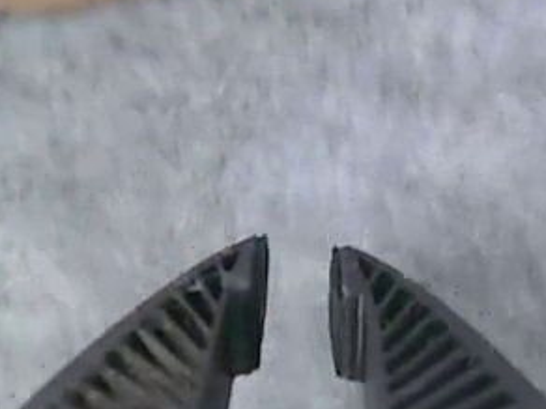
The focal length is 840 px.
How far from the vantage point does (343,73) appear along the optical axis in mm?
187

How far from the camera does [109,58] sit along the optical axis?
19.2 cm

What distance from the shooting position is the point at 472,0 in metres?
0.191

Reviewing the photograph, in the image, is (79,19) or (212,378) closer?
(212,378)

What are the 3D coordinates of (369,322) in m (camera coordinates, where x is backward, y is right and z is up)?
(-0.112, 0.013, -0.015)

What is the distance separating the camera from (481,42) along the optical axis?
18.7 cm

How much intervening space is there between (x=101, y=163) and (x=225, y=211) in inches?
1.14

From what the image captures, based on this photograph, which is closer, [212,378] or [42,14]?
[212,378]

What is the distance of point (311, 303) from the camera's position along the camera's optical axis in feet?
0.556

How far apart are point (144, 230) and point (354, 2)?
0.071 meters

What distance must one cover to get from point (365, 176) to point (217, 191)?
0.031 m

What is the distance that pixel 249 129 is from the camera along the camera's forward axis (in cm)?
18.4

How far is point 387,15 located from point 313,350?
0.078m

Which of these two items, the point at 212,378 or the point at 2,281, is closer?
the point at 212,378

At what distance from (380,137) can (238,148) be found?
0.101ft

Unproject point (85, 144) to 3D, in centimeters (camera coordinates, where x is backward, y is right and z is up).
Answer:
(-18.5, -4.0, 1.3)

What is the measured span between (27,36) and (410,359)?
0.129 m

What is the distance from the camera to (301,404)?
0.535 ft

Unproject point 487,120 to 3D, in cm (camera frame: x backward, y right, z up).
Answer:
(-18.0, 4.7, 1.8)

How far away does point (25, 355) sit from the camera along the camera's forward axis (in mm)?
171

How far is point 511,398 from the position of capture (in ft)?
0.315
